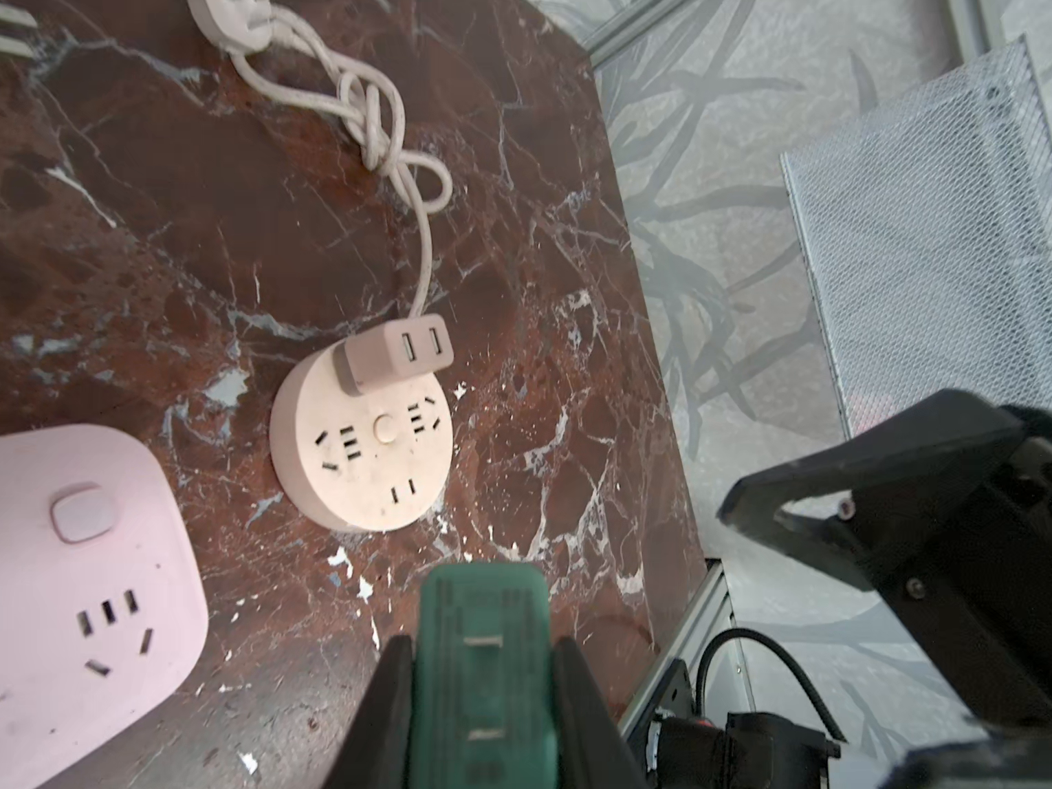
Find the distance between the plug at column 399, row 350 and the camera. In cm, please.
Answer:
Somewhere near 21.3cm.
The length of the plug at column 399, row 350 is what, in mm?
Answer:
It's 50mm long.
